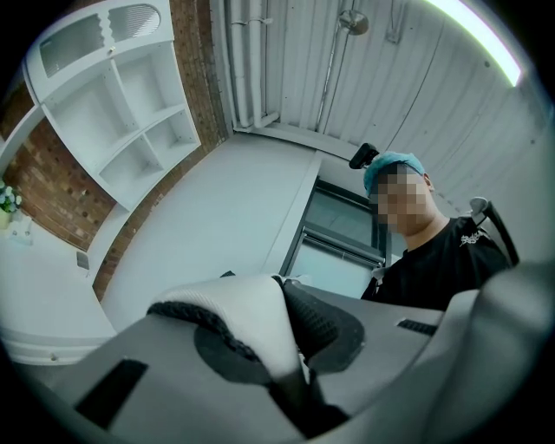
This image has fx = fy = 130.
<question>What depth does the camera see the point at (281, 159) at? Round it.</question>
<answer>121 cm</answer>
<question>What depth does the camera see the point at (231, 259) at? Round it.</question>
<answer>72 cm</answer>
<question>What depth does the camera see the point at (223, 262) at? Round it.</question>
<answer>71 cm</answer>
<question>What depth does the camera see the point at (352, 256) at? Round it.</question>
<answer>107 cm</answer>
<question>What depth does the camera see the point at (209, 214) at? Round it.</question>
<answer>86 cm</answer>
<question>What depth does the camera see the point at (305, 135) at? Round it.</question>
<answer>126 cm</answer>
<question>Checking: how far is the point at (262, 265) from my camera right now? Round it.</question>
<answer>72 cm</answer>
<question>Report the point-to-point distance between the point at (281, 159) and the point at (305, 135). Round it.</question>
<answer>43 cm</answer>
